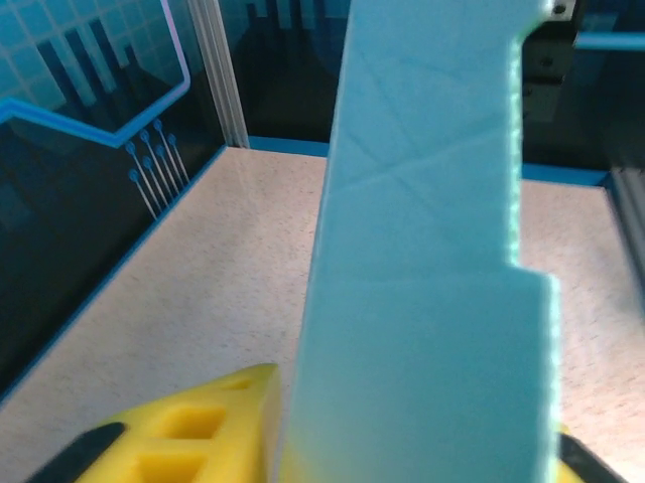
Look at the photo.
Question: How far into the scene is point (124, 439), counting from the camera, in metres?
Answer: 0.059

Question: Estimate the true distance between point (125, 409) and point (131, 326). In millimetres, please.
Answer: 115

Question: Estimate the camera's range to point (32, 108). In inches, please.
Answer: 17.9

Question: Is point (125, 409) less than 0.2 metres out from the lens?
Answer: No.

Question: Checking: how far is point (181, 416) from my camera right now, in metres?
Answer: 0.068

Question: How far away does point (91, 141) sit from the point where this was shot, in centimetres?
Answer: 53.7

